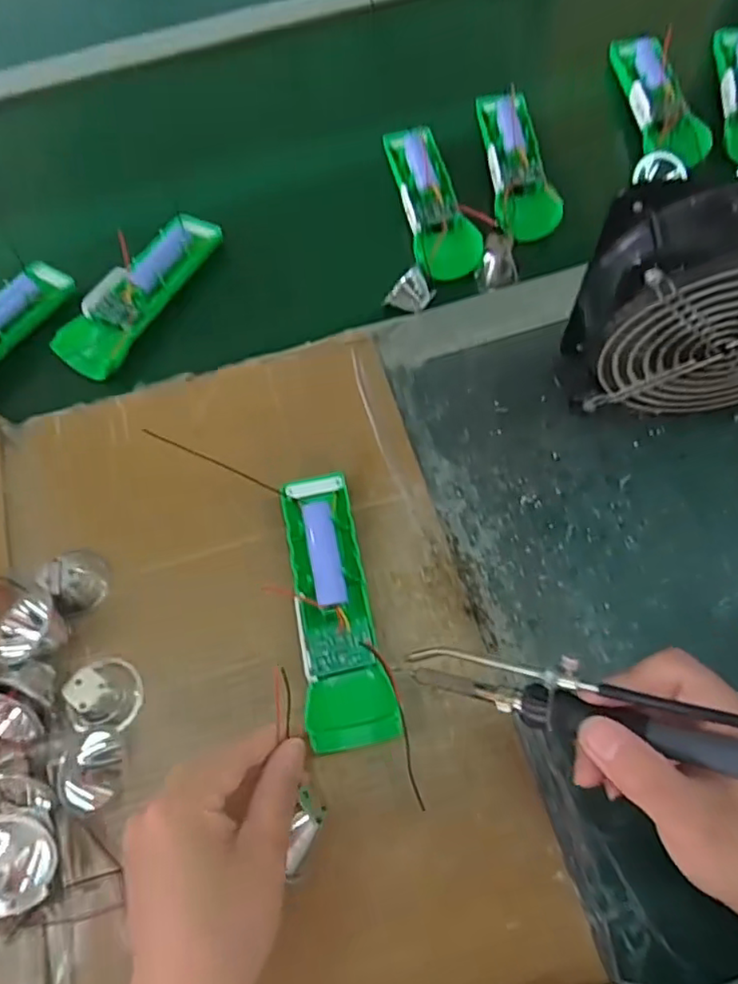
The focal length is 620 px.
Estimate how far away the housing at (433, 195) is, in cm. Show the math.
Opposite edges: (415, 127), (458, 280)
Actual size ≈ 12.5 cm
Size in pixels = sqrt((458 - 415)^2 + (280 - 127)^2) = 159 px
Depth = focal length * actual size / size in pixels = 620 * 12.5 / 159 = 48.7 cm
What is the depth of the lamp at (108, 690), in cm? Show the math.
Opposite edges: (61, 695), (144, 695)
Actual size ≈ 4.7 cm
Size in pixels = 144 - 61 = 83 px
Depth = focal length * actual size / size in pixels = 620 * 4.7 / 83 = 35.1 cm
